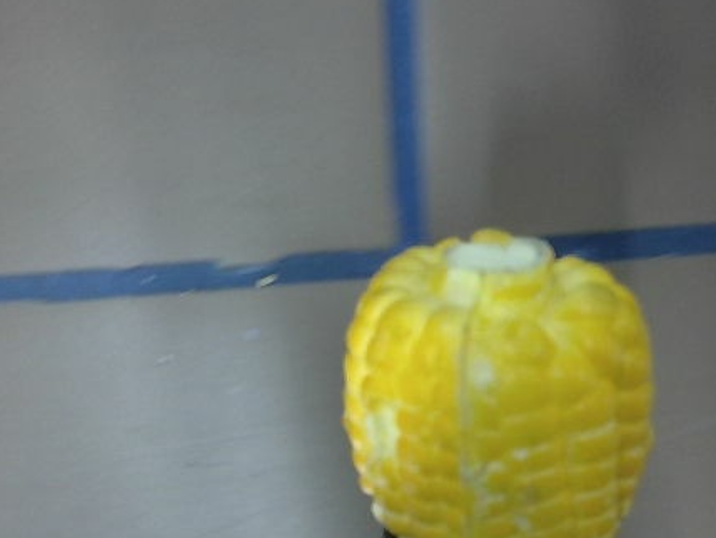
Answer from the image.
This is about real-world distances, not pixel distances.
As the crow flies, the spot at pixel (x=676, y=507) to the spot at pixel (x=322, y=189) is 164mm.
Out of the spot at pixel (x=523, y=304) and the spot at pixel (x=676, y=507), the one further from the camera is the spot at pixel (x=676, y=507).
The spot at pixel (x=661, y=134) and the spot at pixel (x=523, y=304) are 143mm apart.
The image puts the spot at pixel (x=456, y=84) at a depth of 235mm.
